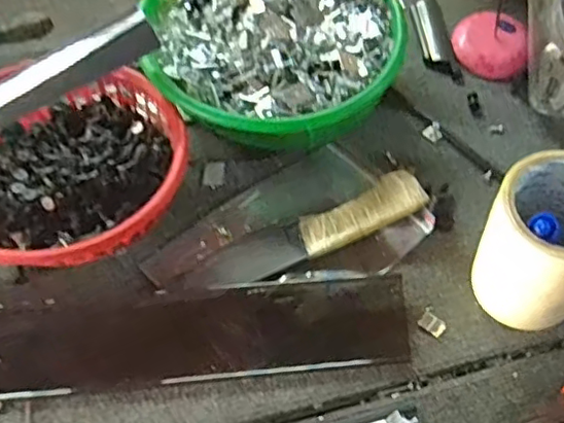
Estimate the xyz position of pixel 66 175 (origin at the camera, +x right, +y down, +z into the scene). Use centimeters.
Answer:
(-17.2, -2.4, 56.3)

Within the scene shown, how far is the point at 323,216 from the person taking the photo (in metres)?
0.53

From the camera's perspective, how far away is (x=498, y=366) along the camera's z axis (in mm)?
449

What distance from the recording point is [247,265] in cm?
52.2

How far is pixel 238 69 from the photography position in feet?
1.85

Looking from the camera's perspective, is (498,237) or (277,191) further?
(277,191)

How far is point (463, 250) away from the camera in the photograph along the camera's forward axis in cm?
51.7

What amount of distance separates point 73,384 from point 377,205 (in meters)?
0.28

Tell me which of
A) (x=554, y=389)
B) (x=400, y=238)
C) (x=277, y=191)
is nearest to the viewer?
(x=554, y=389)

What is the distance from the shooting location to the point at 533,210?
0.47 metres

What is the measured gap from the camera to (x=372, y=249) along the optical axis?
521mm

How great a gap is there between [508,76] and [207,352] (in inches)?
16.25

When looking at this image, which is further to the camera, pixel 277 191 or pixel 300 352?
pixel 277 191

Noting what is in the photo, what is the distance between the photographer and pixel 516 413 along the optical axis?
0.43 m

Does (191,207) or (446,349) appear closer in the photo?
(446,349)

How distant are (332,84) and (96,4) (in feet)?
1.09

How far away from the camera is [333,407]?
455 millimetres

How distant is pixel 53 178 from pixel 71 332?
0.14 metres

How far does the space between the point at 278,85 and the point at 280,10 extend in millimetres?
77

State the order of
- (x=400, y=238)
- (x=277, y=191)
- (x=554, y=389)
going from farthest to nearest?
(x=277, y=191), (x=400, y=238), (x=554, y=389)

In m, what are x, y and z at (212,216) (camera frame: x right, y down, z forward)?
(-0.058, 0.008, 0.567)

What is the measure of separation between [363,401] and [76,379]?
0.719 feet

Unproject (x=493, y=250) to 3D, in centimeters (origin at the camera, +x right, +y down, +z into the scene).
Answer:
(16.8, 3.0, 45.9)
